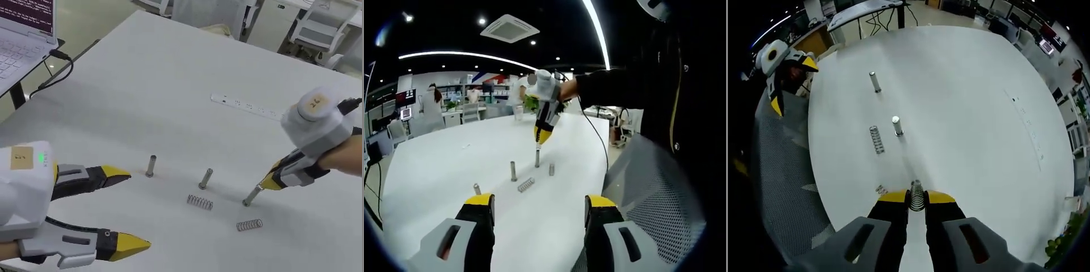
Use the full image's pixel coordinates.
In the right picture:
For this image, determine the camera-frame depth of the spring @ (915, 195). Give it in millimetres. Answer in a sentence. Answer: Looking through the camera, the spring @ (915, 195) is about 112 mm away.
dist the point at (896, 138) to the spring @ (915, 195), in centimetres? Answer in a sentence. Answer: distance from the point at (896, 138) to the spring @ (915, 195) is roughly 13.1 cm
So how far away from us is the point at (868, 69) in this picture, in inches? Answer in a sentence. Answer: The depth of the point at (868, 69) is 11.4 in.
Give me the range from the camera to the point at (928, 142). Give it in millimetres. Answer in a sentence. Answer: The range from the camera to the point at (928, 142) is 224 mm.
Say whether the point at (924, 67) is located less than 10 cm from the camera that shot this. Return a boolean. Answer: False
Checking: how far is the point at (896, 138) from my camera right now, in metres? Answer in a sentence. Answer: From the lens, the point at (896, 138) is about 0.227 m away.
